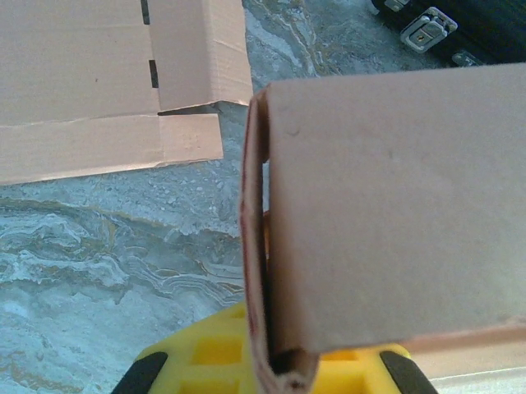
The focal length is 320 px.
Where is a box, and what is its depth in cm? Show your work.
Position in the image: (395, 205)
Edges: (378, 75), (396, 340)
Size in the image = √((396 − 378)² + (340 − 75)²) = 266 px
Real size ≈ 4.5 cm
Depth = focal length × real size ÷ size in the image = 320 × 4.5 ÷ 266 = 5.4 cm
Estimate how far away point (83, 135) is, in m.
0.222
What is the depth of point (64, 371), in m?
0.233
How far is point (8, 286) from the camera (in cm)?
22.7
